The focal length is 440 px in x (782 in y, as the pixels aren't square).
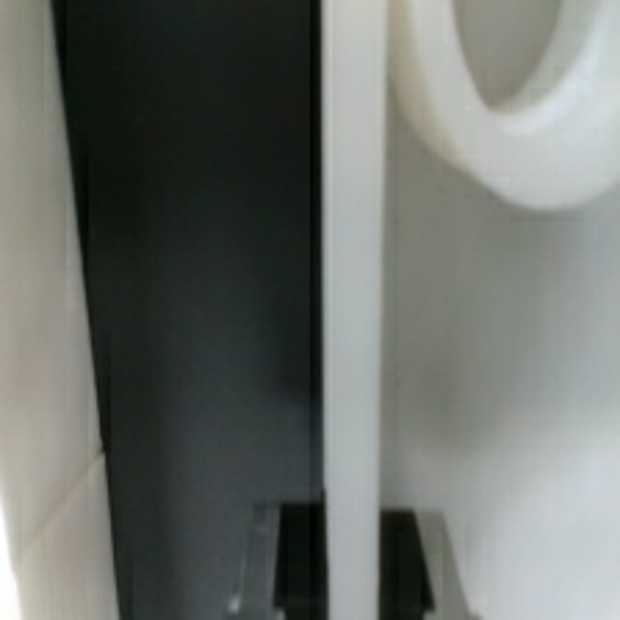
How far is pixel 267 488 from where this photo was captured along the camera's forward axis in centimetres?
10.6

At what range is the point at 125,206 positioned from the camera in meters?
0.100

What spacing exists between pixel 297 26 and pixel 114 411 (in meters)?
0.067

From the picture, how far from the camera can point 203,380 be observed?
10.4cm

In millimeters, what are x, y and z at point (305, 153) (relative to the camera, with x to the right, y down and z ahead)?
(-2, -19, 95)

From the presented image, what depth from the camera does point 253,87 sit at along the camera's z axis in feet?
0.308

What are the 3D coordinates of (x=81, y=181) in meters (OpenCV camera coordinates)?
(-0.053, -0.016, 0.100)

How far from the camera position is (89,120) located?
9.8 centimetres

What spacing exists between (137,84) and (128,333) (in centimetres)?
3.2

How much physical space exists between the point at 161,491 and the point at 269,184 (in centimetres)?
5.1

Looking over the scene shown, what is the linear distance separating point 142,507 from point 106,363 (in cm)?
2.2

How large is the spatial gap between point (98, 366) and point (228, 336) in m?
0.032

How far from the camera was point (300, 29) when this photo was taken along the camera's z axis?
0.092 metres

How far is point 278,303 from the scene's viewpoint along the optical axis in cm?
10.0

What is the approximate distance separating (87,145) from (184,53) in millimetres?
26

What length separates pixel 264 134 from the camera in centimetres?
9.5

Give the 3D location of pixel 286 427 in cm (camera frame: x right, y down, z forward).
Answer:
(-0.7, 1.6, 10.4)

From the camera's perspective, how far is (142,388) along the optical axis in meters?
0.105
